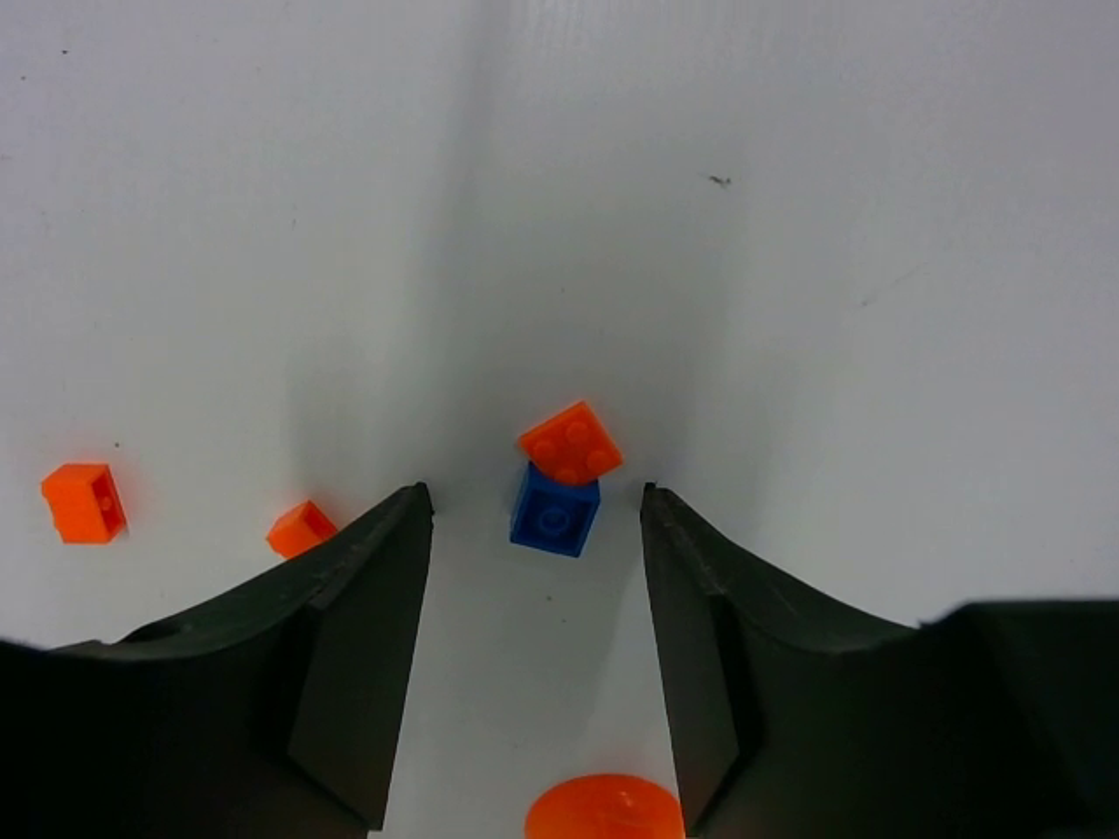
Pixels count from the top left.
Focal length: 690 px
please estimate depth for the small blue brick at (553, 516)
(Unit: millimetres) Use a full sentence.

In camera coordinates, the small blue brick at (553, 516) has a depth of 146 mm.

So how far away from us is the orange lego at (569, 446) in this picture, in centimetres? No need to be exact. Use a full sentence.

The orange lego at (569, 446) lies at roughly 14 cm from the camera.

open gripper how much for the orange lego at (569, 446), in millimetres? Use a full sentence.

A gripper closing on the orange lego at (569, 446) needs an opening of about 16 mm.

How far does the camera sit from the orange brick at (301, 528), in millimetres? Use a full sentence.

The distance from the camera to the orange brick at (301, 528) is 147 mm.

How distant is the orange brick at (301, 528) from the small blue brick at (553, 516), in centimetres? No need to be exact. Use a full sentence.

The straight-line distance between the small blue brick at (553, 516) and the orange brick at (301, 528) is 5 cm.

